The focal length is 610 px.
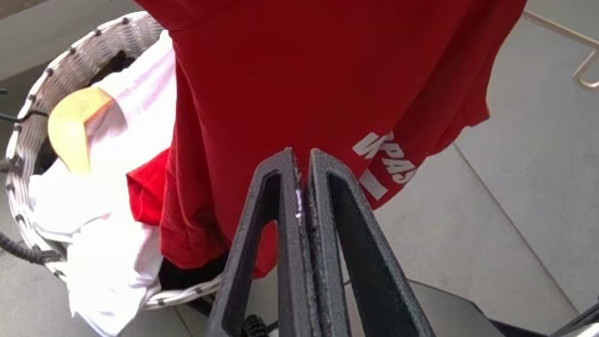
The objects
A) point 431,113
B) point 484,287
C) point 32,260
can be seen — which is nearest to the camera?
point 431,113

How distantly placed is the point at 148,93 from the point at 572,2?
3.383 feet

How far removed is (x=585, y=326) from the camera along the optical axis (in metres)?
0.561

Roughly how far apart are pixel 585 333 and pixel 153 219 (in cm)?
43.8

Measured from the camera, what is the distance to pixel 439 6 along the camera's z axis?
0.296m

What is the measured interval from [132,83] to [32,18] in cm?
28.4

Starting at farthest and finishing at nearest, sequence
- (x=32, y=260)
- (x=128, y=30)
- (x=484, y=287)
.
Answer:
(x=484, y=287) > (x=128, y=30) > (x=32, y=260)

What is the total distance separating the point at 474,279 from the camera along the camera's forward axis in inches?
42.81

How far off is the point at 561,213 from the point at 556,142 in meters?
0.147

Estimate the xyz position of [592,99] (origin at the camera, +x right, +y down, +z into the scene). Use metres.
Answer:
(0.591, -0.139, 1.286)

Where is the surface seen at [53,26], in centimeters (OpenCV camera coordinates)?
(-39.1, -22.5, 93.5)

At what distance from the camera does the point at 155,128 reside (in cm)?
73.2

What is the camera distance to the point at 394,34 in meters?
0.308

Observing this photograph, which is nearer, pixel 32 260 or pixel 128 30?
pixel 32 260

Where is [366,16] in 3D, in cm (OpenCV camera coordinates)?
(3.1, -7.3, 29.8)

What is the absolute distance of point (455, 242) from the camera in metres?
1.107

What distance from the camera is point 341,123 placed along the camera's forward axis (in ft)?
1.174

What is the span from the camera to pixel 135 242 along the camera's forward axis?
658 millimetres

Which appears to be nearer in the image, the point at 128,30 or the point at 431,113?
the point at 431,113

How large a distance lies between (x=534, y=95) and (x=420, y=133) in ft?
3.168

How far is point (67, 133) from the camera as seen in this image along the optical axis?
694 millimetres

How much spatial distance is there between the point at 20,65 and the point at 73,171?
39.1 cm
